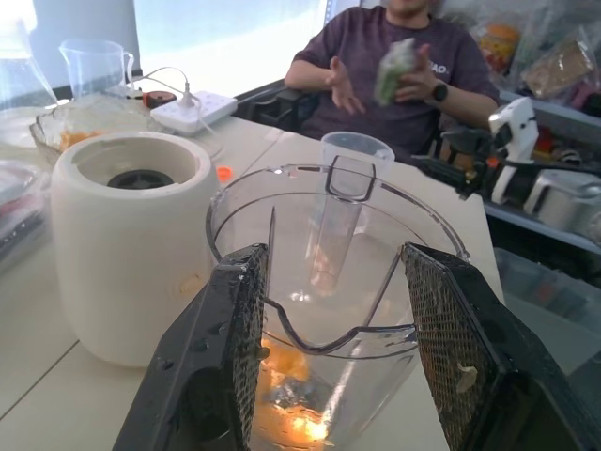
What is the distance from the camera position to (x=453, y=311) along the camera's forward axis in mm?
70

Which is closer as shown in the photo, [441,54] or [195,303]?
[195,303]

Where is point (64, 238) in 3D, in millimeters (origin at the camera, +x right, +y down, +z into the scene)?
(-156, 7, 245)

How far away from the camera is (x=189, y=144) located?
299mm

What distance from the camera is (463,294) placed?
70 mm

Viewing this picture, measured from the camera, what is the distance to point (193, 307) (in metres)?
0.069

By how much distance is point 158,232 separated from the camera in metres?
0.242

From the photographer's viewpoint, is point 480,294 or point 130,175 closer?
point 480,294

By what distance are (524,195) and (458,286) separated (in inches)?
15.36

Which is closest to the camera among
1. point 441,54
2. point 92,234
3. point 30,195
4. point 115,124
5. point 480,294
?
point 480,294

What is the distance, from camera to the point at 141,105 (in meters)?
0.735

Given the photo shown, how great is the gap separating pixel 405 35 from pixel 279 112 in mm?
405

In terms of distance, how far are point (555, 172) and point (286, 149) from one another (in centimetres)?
44.2

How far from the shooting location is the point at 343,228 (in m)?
0.252

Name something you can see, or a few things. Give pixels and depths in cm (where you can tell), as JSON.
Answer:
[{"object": "jar", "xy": [333, 311]}, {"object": "person", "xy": [403, 66], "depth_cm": 84.7}]

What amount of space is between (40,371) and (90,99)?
548 millimetres

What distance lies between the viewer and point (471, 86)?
1.026 metres

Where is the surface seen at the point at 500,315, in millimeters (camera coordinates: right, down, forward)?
(35, 15, 65)
